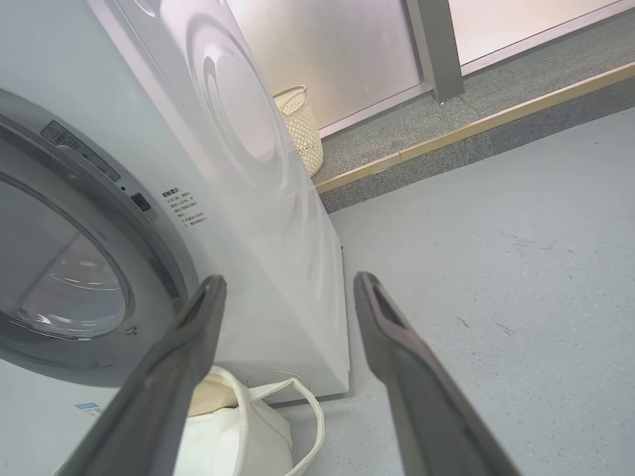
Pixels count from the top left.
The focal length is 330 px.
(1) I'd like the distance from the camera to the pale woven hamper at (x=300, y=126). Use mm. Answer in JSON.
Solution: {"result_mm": 1005}
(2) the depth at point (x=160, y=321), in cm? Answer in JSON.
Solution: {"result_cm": 39.5}
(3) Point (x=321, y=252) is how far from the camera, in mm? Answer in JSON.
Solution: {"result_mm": 701}
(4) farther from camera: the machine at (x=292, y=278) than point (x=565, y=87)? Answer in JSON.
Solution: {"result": false}
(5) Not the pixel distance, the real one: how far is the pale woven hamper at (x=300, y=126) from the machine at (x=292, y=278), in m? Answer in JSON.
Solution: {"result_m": 0.658}
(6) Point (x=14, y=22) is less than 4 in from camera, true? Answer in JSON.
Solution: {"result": false}
